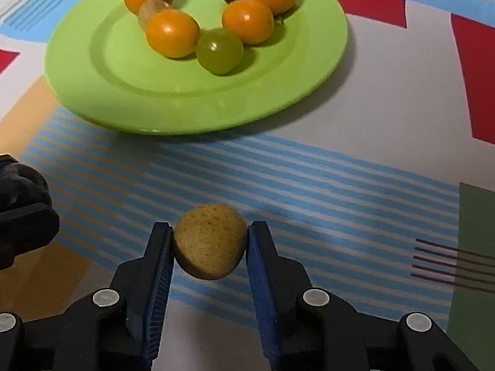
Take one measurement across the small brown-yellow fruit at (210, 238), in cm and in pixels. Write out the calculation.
Real span ≈ 2.6 cm
Edges: (210, 203), (210, 281)
Span in the image = 281 - 203 = 78 px
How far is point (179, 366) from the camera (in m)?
0.12
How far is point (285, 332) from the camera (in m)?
0.07
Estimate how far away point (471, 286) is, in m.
0.12
